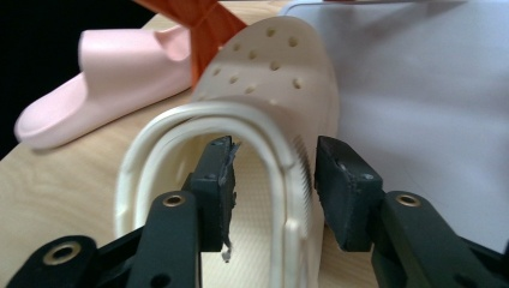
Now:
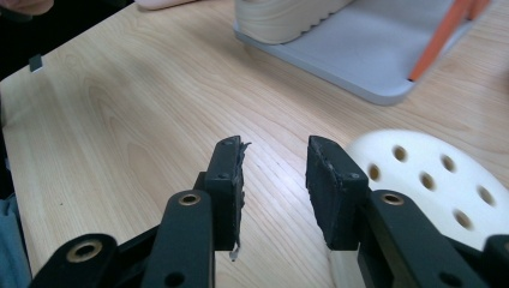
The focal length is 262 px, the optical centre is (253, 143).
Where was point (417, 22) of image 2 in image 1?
[464, 99]
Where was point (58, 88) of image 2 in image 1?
out of view
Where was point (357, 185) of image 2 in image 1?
on the gripper
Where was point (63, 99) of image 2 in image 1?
out of view
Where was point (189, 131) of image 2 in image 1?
out of view
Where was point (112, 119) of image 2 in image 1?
out of view
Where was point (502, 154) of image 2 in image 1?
out of view
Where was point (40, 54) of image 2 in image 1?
out of view
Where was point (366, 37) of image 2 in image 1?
[408, 144]
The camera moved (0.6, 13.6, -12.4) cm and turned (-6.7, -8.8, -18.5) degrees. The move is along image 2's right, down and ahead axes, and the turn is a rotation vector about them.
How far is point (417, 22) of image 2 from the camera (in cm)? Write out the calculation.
Match in image 1: (464, 99)
Lens distortion: small
Corrected for the turn = (464, 99) rotated by (6.7, 8.8, 18.5) degrees = (553, 147)
Shift in x = 553 - 417 = 136 px
Pixels from centre = 553 - 253 = 300 px
Depth = (focal length * move right - pixels from centre * move ahead) / shift = (262 * 0.6 - 300 * (-12.4)) / 136 = (157.2 - (-3720)) / 136 = 3877.2 / 136 = 28.5 cm
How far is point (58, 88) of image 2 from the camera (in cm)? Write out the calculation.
Match in image 1: out of view, so can't triangulate
Depth by eye: about 38.5 cm
